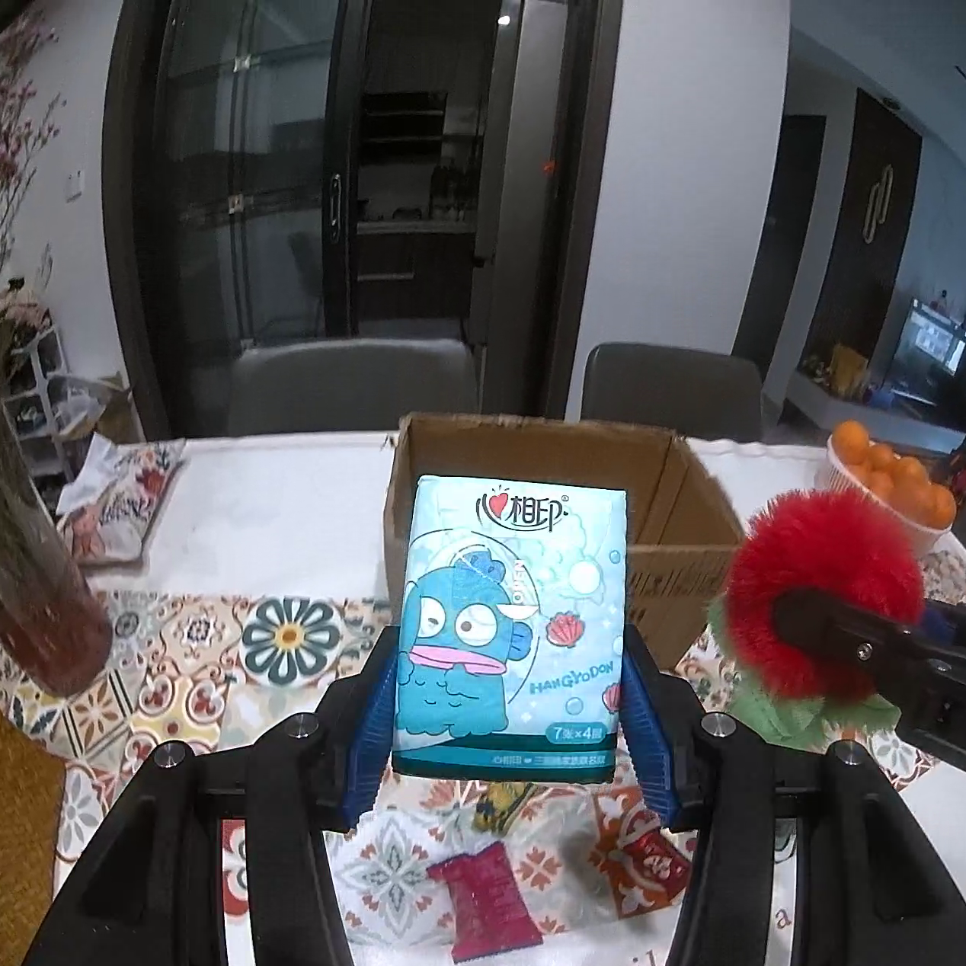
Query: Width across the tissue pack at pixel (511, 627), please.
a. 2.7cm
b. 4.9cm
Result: b
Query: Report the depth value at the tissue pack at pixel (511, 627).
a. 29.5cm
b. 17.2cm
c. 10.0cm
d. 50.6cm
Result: c
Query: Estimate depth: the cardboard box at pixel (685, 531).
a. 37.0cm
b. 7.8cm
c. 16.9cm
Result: a
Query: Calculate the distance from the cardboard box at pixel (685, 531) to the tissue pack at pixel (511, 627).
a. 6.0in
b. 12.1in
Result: b
